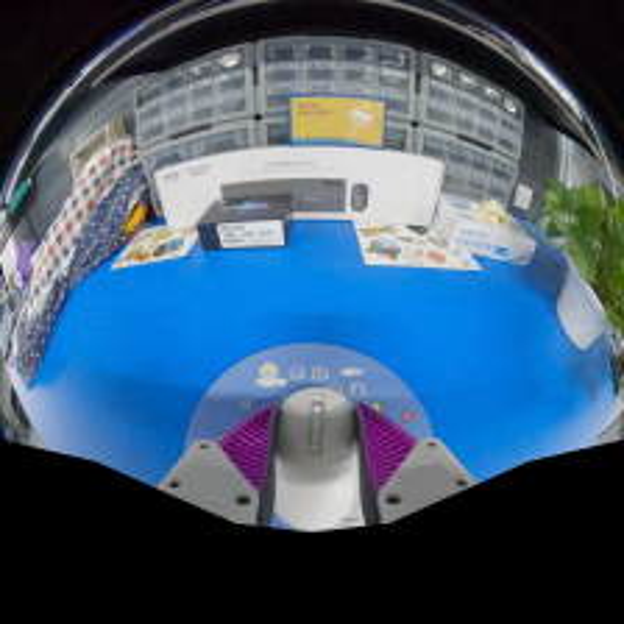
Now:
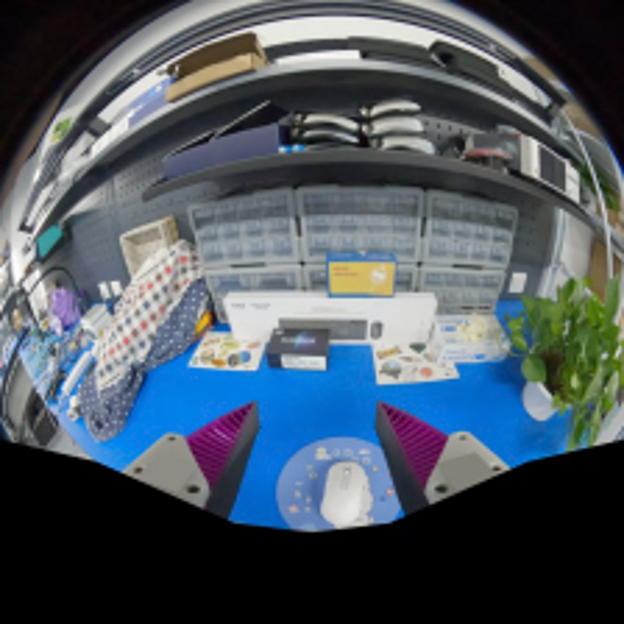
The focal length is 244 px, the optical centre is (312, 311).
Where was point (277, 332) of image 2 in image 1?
[217, 203]
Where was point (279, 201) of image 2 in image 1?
[235, 55]
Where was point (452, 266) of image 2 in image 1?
[456, 136]
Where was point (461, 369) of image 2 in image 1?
[480, 261]
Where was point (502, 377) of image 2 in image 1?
[530, 282]
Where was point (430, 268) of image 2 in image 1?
[429, 131]
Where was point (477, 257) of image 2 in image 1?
[485, 135]
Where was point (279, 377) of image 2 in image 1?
[216, 261]
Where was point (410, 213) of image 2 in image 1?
[401, 65]
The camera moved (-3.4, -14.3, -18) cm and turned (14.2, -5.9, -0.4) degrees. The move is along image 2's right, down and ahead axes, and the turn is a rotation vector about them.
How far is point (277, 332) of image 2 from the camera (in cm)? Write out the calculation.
Same point in image 1: (217, 203)
Lens distortion: too large to triangulate
Depth by eye ≈ 60.6 cm
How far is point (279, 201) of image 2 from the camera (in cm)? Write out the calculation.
Same point in image 1: (235, 55)
Lens distortion: too large to triangulate
Depth by eye ≈ 50.2 cm
